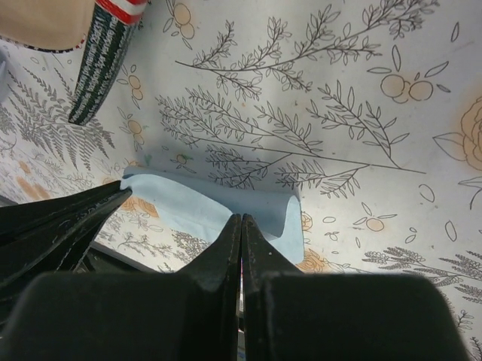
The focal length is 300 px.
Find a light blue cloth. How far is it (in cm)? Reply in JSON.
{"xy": [196, 207], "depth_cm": 20.6}
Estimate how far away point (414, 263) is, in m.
0.165
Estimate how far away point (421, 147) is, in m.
0.128
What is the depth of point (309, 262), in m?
0.208
